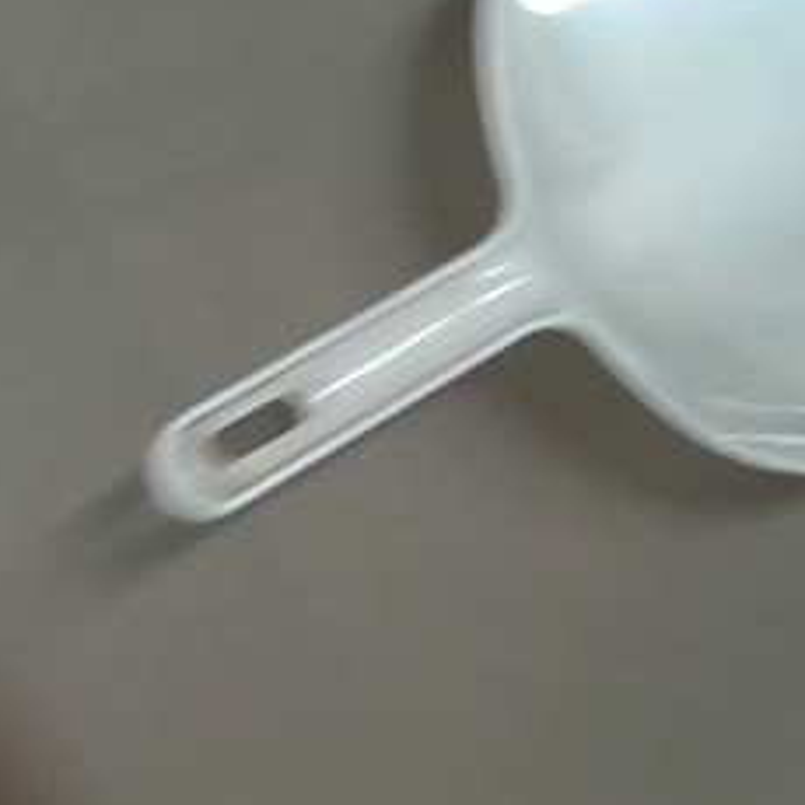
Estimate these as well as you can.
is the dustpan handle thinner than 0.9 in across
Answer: No.
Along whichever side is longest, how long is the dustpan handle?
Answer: 5.7 in.
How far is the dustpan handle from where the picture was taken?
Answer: 18.1 in.
